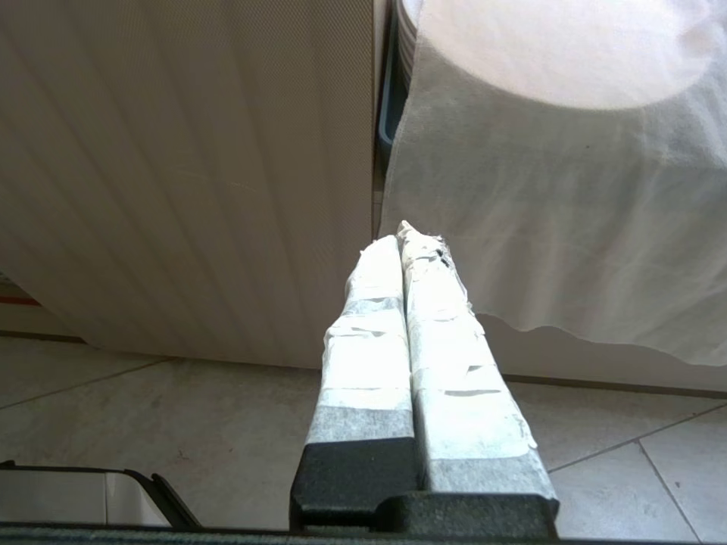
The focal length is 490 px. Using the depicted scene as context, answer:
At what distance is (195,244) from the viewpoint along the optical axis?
16.70 inches

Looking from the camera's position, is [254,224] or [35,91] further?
[254,224]

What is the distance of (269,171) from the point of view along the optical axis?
0.328 m

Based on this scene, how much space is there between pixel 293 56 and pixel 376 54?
0.061m

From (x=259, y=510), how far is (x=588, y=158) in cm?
56.6

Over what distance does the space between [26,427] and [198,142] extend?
2.023 feet

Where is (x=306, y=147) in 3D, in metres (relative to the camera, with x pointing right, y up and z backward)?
(-0.037, 0.079, -0.304)

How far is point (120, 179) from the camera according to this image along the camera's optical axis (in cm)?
35.5

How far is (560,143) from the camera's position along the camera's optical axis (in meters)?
0.320

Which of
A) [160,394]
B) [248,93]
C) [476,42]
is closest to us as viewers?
[248,93]

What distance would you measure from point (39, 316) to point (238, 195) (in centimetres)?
50.9

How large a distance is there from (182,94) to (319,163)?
0.091m

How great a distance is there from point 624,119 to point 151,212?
0.354 metres

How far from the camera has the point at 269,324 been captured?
1.840ft

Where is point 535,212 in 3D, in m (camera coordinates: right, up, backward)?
(0.130, 0.046, -0.367)

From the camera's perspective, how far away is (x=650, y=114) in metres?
0.314

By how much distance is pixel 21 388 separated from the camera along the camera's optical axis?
71.6 cm

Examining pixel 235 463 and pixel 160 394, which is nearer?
pixel 235 463

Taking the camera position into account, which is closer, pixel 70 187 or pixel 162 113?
pixel 162 113

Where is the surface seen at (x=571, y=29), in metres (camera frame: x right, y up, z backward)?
(0.150, 0.177, -0.350)

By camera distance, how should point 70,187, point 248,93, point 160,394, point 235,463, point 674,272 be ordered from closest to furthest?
point 248,93, point 70,187, point 674,272, point 235,463, point 160,394

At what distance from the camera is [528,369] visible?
644mm

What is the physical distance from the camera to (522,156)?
32.8 centimetres
